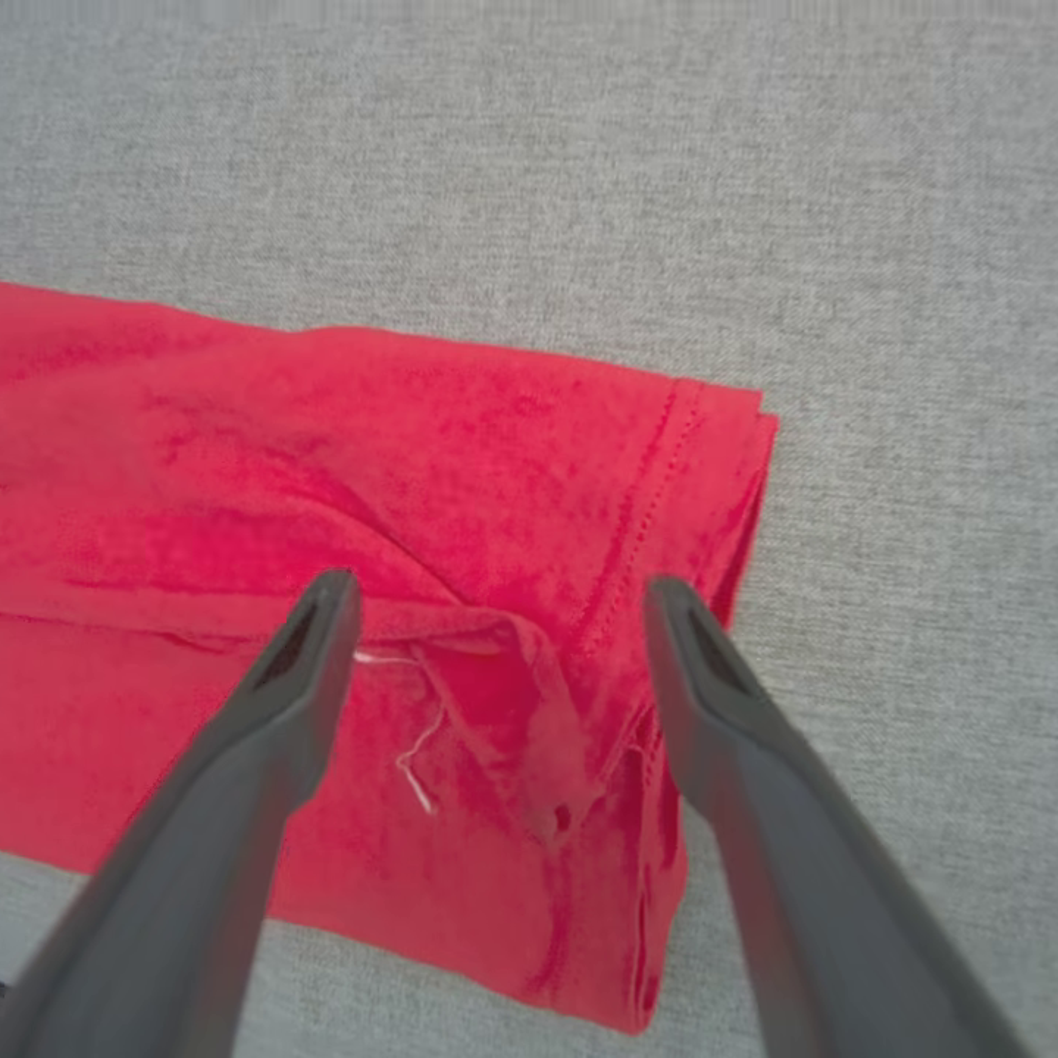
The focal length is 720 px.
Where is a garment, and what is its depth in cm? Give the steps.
Location: (13, 490)
Edges: (49, 861), (156, 306)
Size in pixels = √((156 - 49)² + (861 - 306)²) = 565 px
True size ≈ 13.7 cm
Distance = focal length · true size / size in pixels = 720 · 13.7 / 565 = 17.5 cm
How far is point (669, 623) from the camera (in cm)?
9.4
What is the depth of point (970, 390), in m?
0.141
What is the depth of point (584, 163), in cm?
16.1
